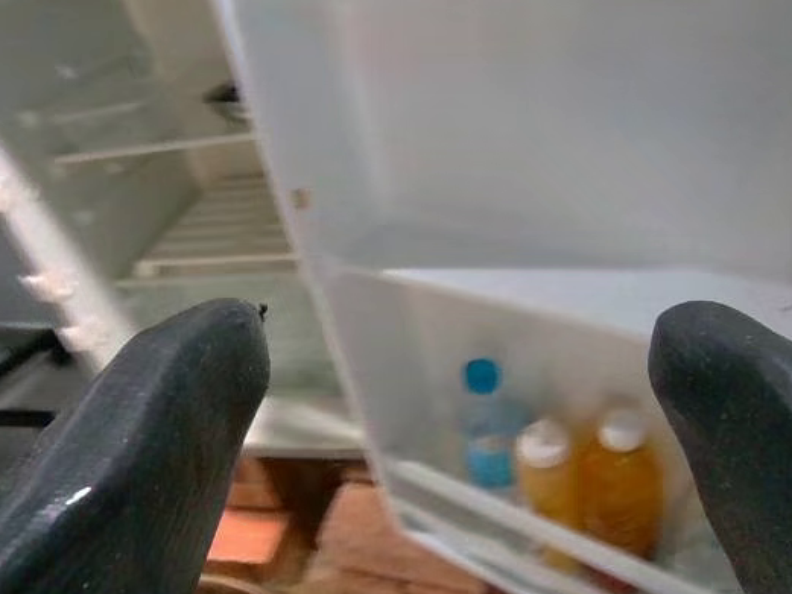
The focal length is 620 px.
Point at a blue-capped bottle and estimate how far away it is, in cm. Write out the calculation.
Position in the image: (496, 418)
Endpoints: (462, 423), (528, 423)
Apparent size = 528 − 462 = 66 px
True size ≈ 5.7 cm
Distance from the camera = focal length × true size / apparent size = 620 × 5.7 / 66 = 53.5 cm
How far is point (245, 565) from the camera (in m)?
0.907
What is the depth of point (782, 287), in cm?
34.5
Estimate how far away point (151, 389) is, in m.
0.066
